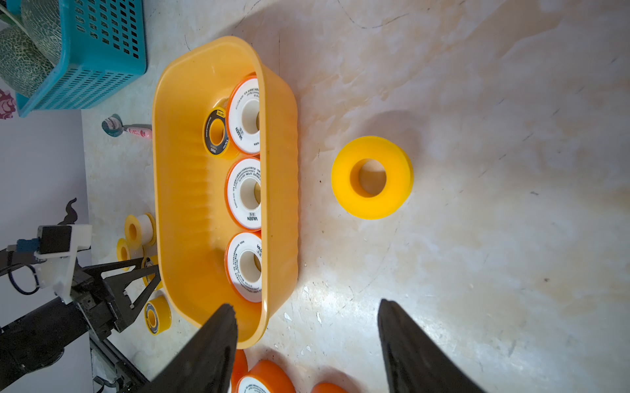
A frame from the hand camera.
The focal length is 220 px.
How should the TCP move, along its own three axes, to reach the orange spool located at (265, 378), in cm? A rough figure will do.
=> left by 5 centimeters, then down by 19 centimeters, then forward by 7 centimeters
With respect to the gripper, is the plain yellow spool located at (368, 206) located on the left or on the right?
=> right
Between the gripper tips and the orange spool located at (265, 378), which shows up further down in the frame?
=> the orange spool located at (265, 378)
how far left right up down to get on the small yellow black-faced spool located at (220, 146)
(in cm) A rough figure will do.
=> left by 11 centimeters, then up by 2 centimeters
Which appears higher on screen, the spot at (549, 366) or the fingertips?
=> the fingertips
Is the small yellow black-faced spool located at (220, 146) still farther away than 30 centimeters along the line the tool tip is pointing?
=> no
